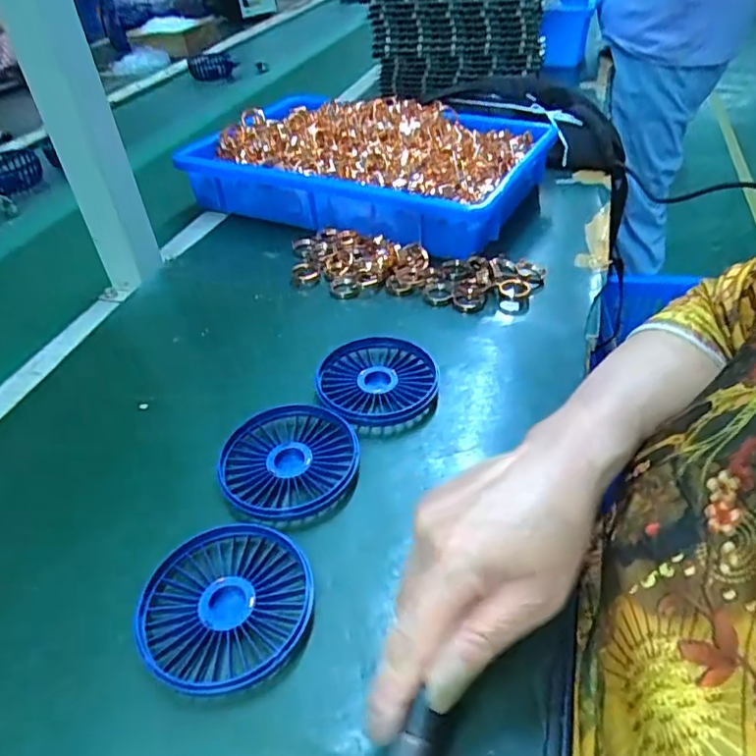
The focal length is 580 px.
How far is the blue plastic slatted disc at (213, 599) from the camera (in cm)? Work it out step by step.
Edge pixels: (136, 612), (313, 612)
Physical size ≈ 9.2 cm
Apparent size = 313 - 136 = 177 px
Distance = focal length * physical size / apparent size = 580 * 9.2 / 177 = 30.1 cm
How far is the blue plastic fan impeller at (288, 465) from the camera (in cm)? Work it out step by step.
Edge pixels: (218, 465), (359, 465)
Physical size ≈ 9.0 cm
Apparent size = 359 - 218 = 141 px
Distance = focal length * physical size / apparent size = 580 * 9.0 / 141 = 37.0 cm
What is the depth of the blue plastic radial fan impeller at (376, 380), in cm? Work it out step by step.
Edge pixels: (315, 385), (438, 385)
Physical size ≈ 9.0 cm
Apparent size = 438 - 315 = 123 px
Distance = focal length * physical size / apparent size = 580 * 9.0 / 123 = 42.4 cm
